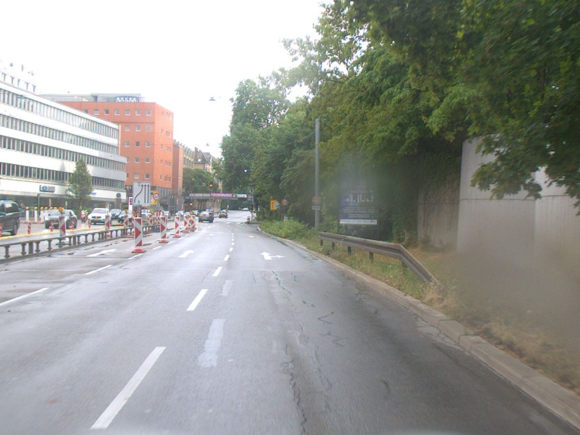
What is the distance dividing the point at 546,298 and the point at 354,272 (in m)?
7.61

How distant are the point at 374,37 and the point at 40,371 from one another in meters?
6.56

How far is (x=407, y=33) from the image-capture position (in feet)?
33.0

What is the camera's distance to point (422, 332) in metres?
9.13

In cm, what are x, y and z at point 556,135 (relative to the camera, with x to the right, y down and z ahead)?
(363, -106, 958)

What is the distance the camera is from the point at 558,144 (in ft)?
31.9

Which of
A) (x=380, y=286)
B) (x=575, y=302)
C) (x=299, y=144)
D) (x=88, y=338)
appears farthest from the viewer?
(x=299, y=144)

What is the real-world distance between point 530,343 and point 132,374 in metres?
4.15

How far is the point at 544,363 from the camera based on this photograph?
6.97 meters

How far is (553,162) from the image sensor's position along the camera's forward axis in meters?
10.3

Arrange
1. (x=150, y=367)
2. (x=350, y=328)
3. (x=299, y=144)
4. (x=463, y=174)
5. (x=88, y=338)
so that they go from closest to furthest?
(x=150, y=367) → (x=88, y=338) → (x=350, y=328) → (x=463, y=174) → (x=299, y=144)

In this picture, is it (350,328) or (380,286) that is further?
(380,286)

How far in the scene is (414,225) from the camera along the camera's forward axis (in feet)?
77.5

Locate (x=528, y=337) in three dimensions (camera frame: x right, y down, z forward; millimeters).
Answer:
(2622, 1264, 7771)

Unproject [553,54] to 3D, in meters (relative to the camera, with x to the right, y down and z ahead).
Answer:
(3.18, -1.87, 8.47)

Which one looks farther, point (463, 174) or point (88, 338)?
point (463, 174)

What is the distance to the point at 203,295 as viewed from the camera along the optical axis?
13.0 meters

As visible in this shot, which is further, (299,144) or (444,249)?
(299,144)

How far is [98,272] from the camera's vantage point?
57.5 feet

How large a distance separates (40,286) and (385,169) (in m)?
13.1

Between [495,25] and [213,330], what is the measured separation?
17.1 ft

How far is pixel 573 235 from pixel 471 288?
2150 millimetres

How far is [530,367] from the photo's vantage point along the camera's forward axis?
6.89 metres
